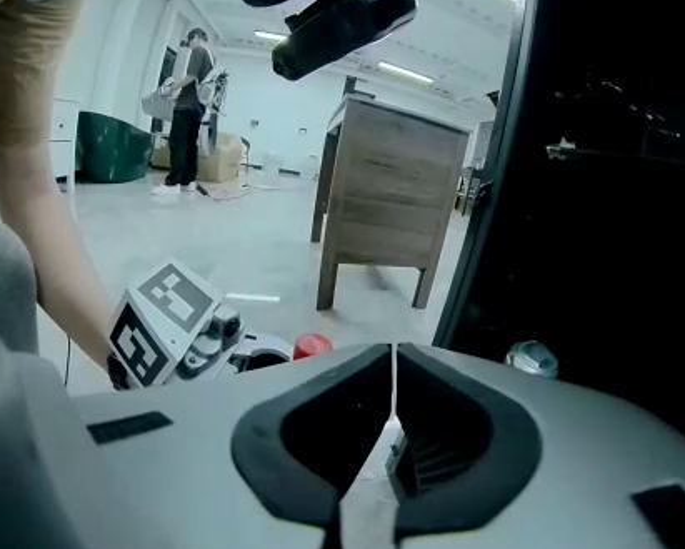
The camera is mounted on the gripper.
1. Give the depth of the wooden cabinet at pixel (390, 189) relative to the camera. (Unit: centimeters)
86.0
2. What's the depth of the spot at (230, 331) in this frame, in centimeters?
22.3
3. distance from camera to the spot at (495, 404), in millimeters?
63
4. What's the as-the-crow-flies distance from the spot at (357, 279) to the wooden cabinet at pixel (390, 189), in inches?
24.7
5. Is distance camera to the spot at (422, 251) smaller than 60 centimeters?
no
